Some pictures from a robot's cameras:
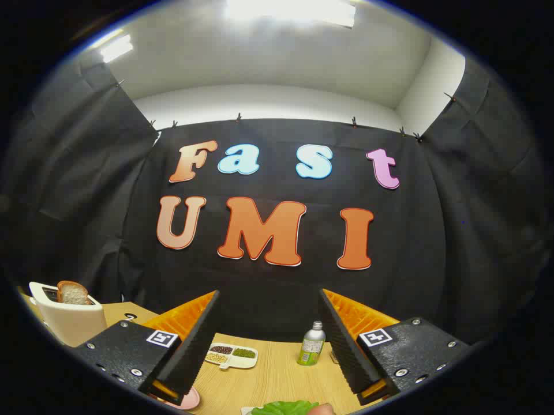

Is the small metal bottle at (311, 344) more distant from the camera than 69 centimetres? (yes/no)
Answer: no
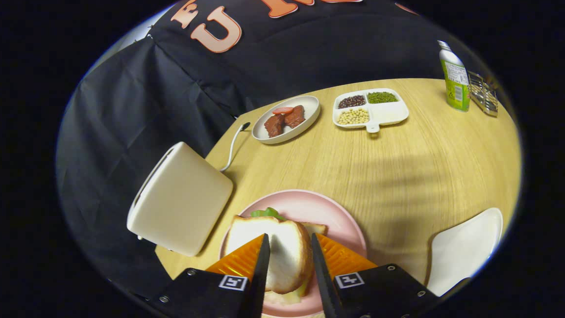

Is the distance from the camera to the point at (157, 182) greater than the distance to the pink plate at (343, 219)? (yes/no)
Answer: yes
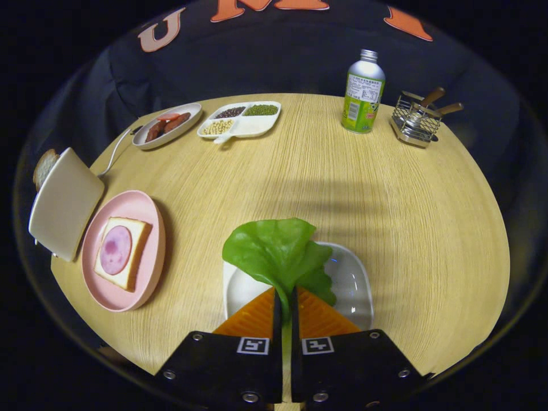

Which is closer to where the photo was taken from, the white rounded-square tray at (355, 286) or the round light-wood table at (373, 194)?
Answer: the white rounded-square tray
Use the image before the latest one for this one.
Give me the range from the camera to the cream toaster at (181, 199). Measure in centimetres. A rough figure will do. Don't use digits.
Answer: twenty-three centimetres
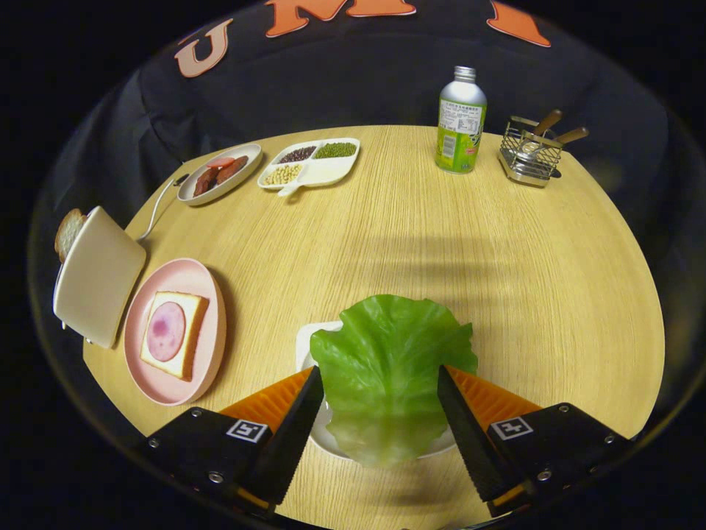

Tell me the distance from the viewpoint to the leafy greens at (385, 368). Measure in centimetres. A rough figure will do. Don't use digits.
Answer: thirteen centimetres
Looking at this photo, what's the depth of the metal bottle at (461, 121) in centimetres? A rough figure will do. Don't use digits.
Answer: twenty-three centimetres
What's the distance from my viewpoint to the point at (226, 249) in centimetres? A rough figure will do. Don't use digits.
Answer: thirty centimetres
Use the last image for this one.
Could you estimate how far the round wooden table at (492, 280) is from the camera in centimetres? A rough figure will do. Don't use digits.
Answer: twenty centimetres
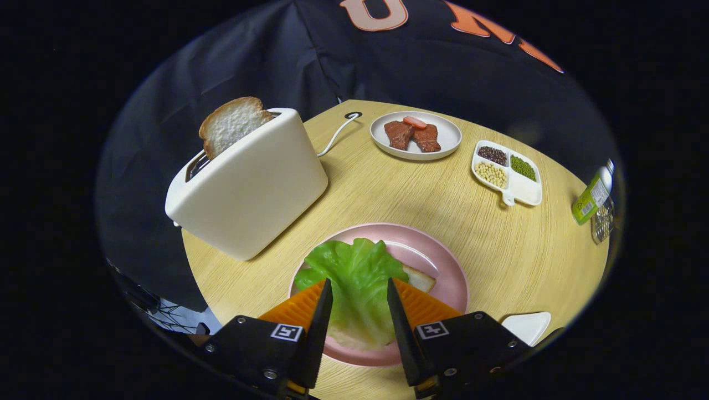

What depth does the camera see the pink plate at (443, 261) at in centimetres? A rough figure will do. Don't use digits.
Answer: nineteen centimetres
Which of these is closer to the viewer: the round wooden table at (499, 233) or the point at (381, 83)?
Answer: the round wooden table at (499, 233)
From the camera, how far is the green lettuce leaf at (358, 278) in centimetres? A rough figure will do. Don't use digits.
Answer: seventeen centimetres
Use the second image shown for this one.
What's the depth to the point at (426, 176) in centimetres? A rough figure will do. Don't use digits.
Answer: fifteen centimetres
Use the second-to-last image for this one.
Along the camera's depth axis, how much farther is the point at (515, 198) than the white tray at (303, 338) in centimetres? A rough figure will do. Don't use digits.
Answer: six centimetres
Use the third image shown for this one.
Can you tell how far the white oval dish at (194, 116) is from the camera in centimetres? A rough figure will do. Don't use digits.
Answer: thirty-six centimetres
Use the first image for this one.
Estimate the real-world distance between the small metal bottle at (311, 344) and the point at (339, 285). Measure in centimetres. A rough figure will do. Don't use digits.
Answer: thirty-nine centimetres
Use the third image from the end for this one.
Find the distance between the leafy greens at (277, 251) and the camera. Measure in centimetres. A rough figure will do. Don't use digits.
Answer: fifteen centimetres
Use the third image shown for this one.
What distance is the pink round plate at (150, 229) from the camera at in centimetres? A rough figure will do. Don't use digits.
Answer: twenty-two centimetres
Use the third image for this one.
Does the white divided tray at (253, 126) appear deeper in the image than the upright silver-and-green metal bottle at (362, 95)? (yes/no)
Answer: yes
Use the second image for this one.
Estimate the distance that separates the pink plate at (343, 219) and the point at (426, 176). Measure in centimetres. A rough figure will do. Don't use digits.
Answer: thirteen centimetres
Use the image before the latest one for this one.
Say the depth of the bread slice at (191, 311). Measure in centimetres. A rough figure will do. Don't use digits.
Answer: twenty-two centimetres
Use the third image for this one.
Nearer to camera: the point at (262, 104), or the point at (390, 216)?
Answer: the point at (390, 216)
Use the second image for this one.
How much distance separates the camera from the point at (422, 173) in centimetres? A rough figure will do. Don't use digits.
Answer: fifteen centimetres
